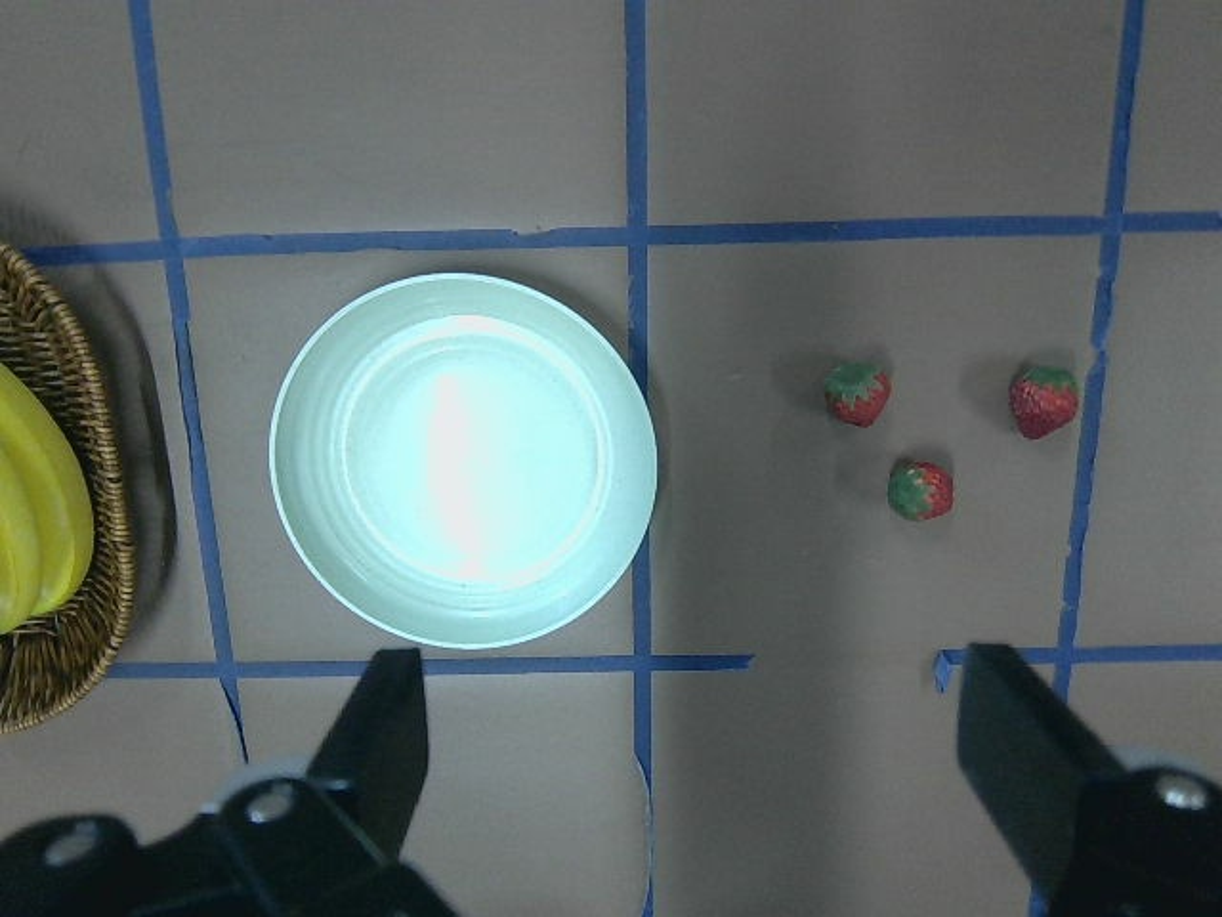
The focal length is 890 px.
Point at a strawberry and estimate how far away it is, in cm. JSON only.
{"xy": [1041, 392], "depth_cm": 43.9}
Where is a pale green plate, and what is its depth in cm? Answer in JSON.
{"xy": [464, 449], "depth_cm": 46.7}
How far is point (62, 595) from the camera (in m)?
0.454
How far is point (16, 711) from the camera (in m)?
0.479
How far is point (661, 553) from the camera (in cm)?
48.8
